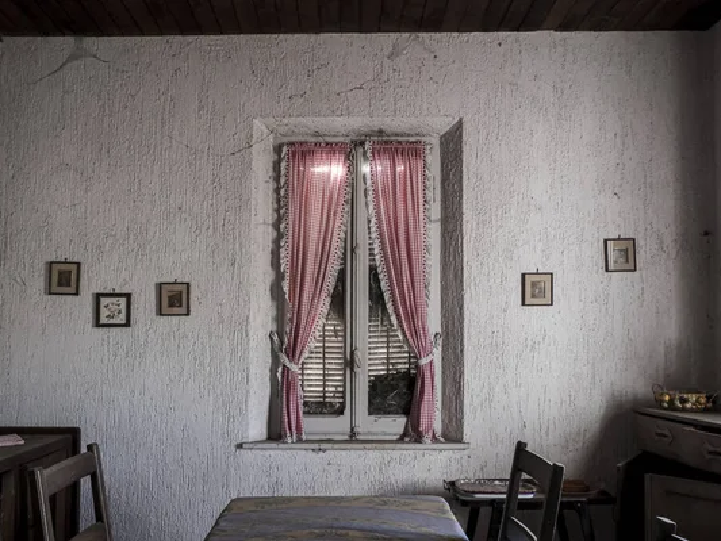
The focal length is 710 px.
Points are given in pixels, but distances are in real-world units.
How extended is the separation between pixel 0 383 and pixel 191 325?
1059 millimetres

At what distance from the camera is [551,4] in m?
3.54

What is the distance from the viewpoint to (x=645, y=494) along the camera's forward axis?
3160mm

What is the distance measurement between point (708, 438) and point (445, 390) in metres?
1.38

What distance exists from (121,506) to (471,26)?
3.15m

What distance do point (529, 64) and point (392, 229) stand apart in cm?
117

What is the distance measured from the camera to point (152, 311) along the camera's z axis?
380cm

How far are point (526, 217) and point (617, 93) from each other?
84 centimetres

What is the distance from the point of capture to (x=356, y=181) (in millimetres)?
4023

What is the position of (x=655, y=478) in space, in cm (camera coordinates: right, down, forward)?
(130, 91, 312)

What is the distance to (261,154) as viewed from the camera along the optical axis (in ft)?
13.0

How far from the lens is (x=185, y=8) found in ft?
11.7

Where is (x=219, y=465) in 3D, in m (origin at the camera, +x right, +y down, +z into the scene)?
(-0.74, 1.03, 3.72)

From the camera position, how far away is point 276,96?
3.88 m

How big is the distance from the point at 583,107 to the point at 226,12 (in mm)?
1960

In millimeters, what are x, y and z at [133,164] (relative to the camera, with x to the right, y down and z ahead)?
(-1236, -578, 3852)

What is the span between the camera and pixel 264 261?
3976 mm

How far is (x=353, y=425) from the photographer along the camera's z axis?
12.9 ft
